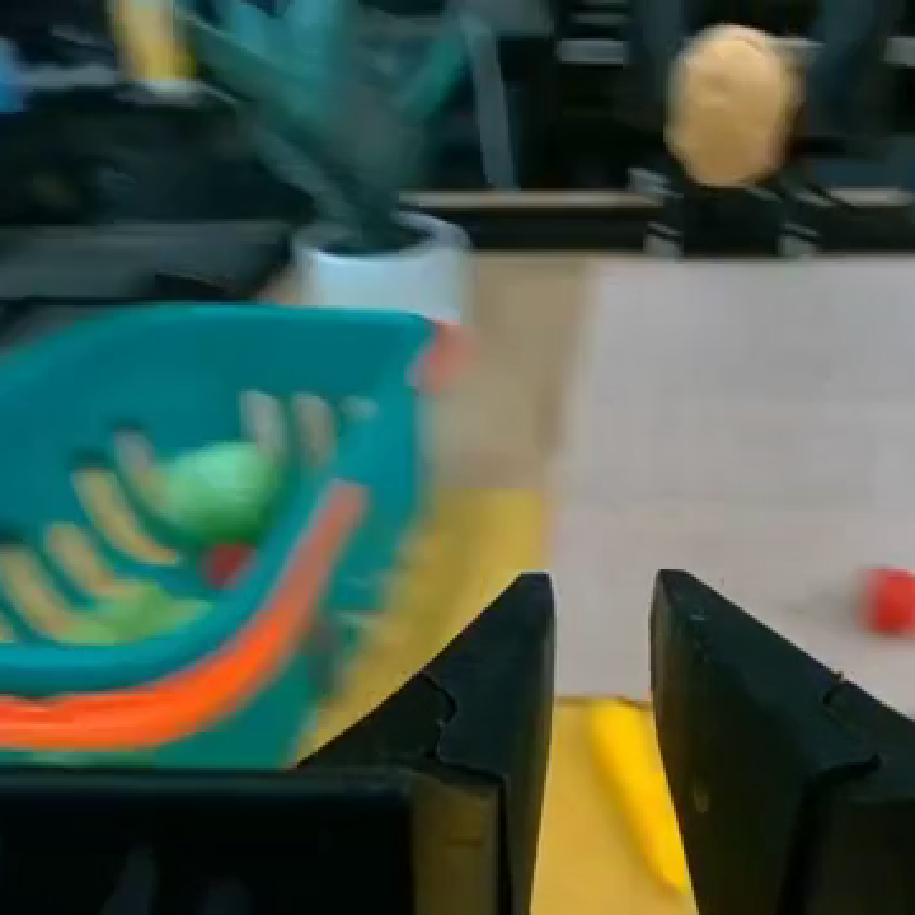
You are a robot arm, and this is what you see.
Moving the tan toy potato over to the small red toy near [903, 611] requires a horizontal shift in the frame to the right.
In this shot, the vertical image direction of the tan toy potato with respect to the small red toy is up.
